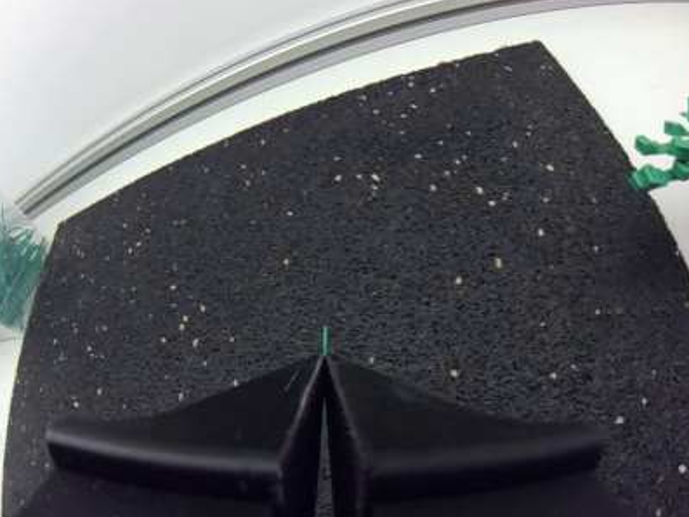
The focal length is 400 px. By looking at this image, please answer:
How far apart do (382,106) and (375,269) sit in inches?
5.80

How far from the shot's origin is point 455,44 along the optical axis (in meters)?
0.337

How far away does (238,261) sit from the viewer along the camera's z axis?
27.0 cm

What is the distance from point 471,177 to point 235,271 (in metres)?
0.169

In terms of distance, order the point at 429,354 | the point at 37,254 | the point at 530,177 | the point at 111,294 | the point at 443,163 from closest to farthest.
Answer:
the point at 429,354
the point at 530,177
the point at 443,163
the point at 111,294
the point at 37,254

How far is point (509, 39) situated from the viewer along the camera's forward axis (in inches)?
12.49

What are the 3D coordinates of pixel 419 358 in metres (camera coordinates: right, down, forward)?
(0.038, 0.050, 0.193)

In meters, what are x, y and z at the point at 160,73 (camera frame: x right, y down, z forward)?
(-0.227, -0.232, 0.415)

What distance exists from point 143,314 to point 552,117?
1.116 ft

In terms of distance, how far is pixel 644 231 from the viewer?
176mm

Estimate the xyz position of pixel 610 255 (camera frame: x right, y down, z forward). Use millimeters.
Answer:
(144, -2, 179)

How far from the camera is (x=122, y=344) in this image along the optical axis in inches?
10.78

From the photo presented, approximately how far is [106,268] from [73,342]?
0.263 ft

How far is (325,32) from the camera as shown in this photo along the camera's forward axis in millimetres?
360

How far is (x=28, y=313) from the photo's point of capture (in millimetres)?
370

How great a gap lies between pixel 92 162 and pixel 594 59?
60.9 cm

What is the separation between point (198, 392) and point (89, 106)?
44.3cm

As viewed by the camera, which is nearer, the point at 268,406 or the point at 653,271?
the point at 268,406

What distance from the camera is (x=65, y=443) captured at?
3.4 centimetres

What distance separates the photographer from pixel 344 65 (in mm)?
378

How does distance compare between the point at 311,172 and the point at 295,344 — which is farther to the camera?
the point at 311,172

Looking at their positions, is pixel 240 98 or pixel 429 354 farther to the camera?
pixel 240 98

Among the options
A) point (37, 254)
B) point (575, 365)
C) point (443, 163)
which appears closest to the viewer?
point (575, 365)
